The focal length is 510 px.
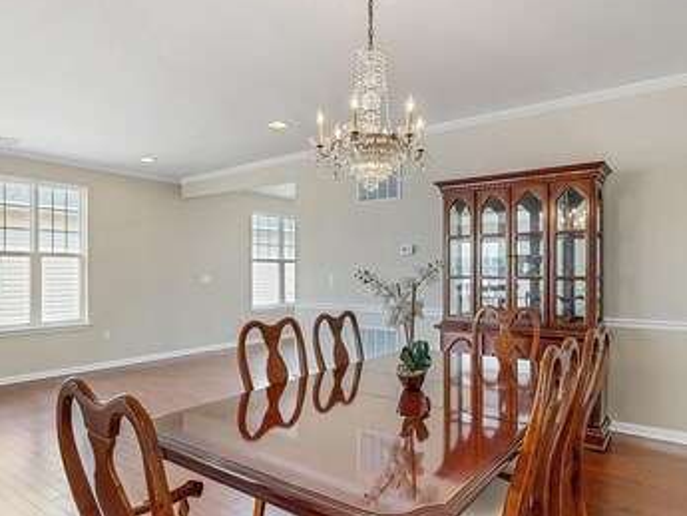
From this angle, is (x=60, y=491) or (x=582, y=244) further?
(x=582, y=244)

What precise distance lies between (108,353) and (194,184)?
257 cm

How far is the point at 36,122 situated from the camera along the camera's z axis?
4501 mm

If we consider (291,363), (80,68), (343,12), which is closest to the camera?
(343,12)

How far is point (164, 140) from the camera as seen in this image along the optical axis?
518cm

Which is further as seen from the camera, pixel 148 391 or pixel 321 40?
pixel 148 391

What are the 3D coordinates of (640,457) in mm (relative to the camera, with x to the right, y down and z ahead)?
(1973, 1339, 3487)

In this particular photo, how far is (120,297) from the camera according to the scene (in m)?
6.57

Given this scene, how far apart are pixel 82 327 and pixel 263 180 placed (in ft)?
9.57

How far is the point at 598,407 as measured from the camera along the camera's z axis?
12.0 ft

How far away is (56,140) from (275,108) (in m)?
2.52

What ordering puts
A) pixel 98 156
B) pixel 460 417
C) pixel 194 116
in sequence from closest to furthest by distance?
pixel 460 417 < pixel 194 116 < pixel 98 156

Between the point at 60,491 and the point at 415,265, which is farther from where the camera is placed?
the point at 415,265

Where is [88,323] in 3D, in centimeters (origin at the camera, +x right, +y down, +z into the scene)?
(-323, 83, 621)

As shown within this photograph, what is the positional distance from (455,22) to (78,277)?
5399 millimetres

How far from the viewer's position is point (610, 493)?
2942 millimetres

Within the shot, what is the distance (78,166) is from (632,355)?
6.13 meters

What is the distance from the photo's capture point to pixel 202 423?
182 cm

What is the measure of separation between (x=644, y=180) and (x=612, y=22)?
1.41 meters

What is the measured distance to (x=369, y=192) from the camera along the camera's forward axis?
17.5 ft

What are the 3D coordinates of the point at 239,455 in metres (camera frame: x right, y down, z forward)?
(-0.32, 0.60, 1.52)

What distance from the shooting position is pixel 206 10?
268cm

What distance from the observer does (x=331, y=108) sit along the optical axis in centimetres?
424
